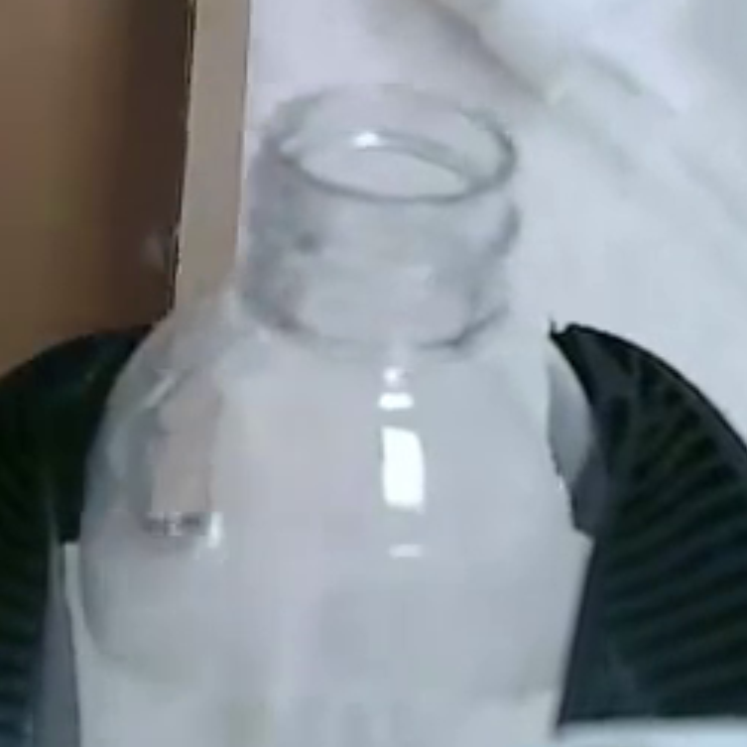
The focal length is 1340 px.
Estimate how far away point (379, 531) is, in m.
0.11
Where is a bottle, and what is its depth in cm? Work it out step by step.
Position in the image: (334, 549)
Endpoints: (87, 491), (566, 491)
Apparent size = 566 - 87 = 479 px
Real size ≈ 4.0 cm
Depth = focal length × real size / apparent size = 1340 × 4.0 / 479 = 11.2 cm
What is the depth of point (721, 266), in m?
0.23
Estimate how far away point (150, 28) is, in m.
0.27
